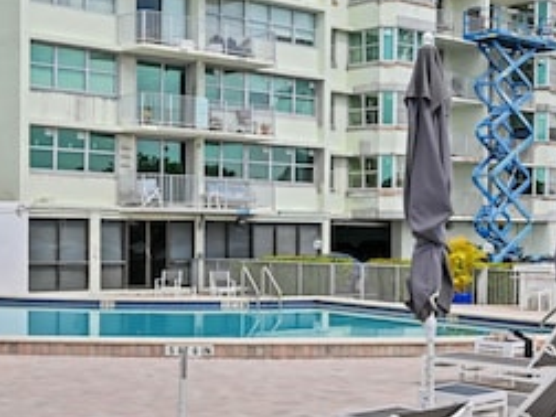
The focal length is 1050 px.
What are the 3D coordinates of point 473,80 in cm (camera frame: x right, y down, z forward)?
(817, -539, 4545)

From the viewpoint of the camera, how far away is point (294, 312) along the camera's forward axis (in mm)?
25805

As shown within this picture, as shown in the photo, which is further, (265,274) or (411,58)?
(411,58)

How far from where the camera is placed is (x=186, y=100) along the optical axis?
34.3 m

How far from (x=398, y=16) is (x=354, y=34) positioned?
1936mm

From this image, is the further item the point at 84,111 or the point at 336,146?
the point at 336,146

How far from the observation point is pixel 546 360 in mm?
11563

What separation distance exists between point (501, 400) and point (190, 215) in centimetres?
2531

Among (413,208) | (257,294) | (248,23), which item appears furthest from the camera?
(248,23)

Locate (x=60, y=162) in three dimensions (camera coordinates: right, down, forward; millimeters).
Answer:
(-6610, -1415, 31442)

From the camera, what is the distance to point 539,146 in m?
46.5

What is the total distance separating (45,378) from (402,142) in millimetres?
28285

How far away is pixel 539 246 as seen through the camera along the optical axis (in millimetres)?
46341

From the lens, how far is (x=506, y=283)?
26365 millimetres

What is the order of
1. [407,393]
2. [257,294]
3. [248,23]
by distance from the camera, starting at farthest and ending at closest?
[248,23]
[257,294]
[407,393]

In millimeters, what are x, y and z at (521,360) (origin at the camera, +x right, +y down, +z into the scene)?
(2913, 1837, 12930)

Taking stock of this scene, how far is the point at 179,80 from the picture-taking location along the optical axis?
3540 cm

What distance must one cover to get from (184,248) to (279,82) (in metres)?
7.29

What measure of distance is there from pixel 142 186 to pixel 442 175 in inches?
1003

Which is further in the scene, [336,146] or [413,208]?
[336,146]

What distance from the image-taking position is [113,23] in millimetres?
32981

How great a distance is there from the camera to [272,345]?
51.7 ft

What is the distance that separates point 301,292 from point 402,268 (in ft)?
14.3
